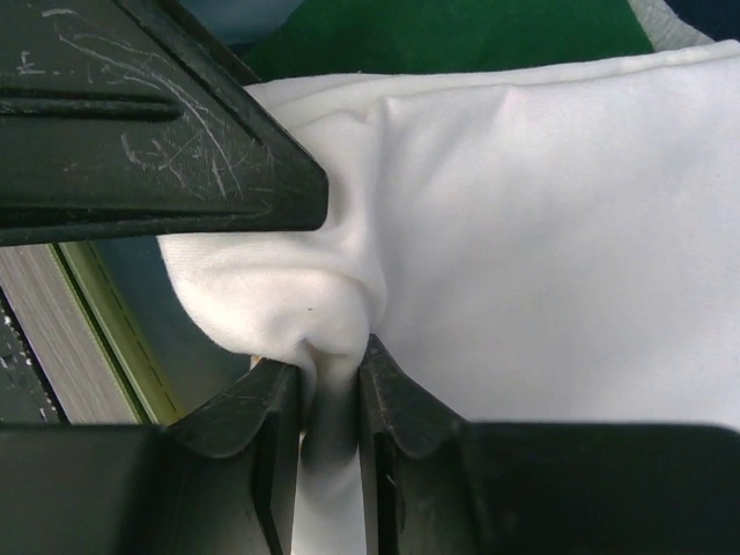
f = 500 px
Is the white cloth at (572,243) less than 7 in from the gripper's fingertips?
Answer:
yes
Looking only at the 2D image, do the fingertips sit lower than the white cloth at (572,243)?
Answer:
yes
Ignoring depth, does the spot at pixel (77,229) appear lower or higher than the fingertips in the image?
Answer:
higher
